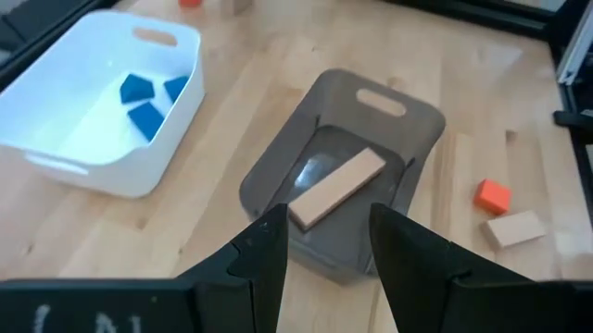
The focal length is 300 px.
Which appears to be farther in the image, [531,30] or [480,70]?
[531,30]

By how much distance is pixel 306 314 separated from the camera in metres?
0.269

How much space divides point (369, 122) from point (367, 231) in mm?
130

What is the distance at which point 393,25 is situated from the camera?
1.688ft

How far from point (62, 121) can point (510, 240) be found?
1.638 ft

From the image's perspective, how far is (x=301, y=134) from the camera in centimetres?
33.9

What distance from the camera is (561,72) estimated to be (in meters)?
0.474

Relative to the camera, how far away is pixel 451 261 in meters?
0.064

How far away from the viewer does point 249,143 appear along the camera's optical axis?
14.19 inches

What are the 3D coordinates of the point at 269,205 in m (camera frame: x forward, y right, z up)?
(0.321, -0.032, -0.039)

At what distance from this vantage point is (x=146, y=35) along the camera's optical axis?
1.175 feet

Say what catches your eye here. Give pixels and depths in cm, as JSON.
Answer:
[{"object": "grey bin", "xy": [373, 144], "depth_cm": 37.4}, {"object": "tan bar", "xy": [337, 188], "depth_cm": 32.3}]

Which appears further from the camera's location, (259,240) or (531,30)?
(531,30)

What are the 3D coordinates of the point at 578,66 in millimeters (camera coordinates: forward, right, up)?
(469, 442, 163)

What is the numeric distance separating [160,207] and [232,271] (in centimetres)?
28.1

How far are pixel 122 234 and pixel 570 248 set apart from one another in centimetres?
46.9

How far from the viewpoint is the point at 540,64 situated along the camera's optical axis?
492mm
